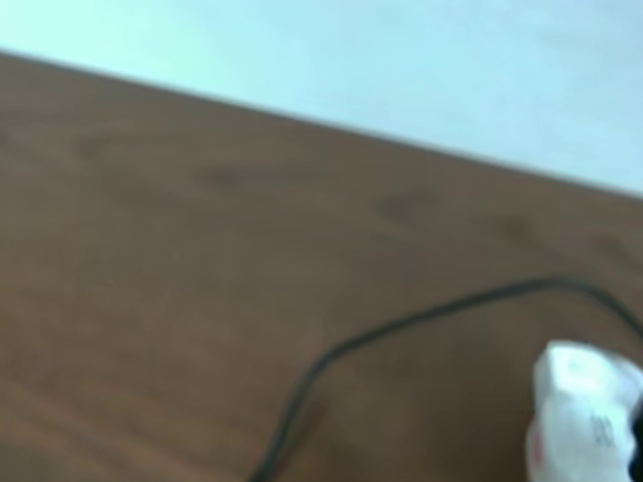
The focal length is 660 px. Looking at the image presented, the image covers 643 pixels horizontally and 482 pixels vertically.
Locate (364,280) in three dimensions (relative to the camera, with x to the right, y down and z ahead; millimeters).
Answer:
(28, 26, 444)

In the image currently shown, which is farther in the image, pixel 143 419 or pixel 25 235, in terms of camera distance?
pixel 25 235

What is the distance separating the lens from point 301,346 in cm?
39.7

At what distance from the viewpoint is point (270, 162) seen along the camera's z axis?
52.3 cm

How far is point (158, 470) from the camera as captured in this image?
0.33m

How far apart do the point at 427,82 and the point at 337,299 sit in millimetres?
212

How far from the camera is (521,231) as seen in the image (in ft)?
1.65

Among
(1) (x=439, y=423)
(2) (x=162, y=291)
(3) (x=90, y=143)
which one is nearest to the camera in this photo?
(1) (x=439, y=423)

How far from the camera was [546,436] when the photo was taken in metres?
0.32

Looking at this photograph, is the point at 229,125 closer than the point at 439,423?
No

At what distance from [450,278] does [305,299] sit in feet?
0.34

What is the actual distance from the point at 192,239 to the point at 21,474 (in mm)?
185

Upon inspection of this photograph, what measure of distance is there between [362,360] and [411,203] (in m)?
0.16

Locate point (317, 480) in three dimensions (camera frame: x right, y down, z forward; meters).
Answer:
(-0.002, 0.121, 0.337)

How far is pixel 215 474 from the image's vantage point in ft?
1.09

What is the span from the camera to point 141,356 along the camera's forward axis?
1.236 ft

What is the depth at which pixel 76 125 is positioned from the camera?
527mm

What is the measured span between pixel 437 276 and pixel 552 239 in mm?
106

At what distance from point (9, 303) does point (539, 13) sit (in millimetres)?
412

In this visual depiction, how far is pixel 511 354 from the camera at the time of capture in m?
0.41

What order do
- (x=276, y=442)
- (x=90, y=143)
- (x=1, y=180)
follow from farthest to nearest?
(x=90, y=143) → (x=1, y=180) → (x=276, y=442)

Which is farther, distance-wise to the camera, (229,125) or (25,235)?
(229,125)

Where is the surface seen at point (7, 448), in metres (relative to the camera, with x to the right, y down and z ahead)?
(-0.157, 0.104, 0.326)
